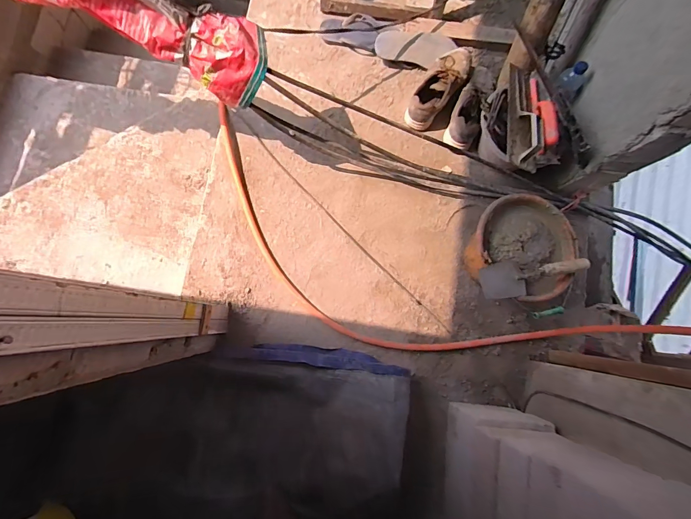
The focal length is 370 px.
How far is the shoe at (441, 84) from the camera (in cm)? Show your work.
Edge pixels: (468, 50), (407, 125)
Actual size across the line of sight ≈ 30.9 cm
Apparent size = √((468 − 407)² + (125 − 50)²) = 97 px
Distance from the camera = focal length × actual size / apparent size = 370 × 30.9 / 97 = 117.9 cm
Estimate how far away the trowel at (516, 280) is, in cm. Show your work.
Edge pixels: (479, 270), (589, 268)
Actual size across the line of sight ≈ 27.6 cm
Apparent size = √((589 − 479)² + (270 − 268)²) = 110 px
Distance from the camera = focal length × actual size / apparent size = 370 × 27.6 / 110 = 92.8 cm
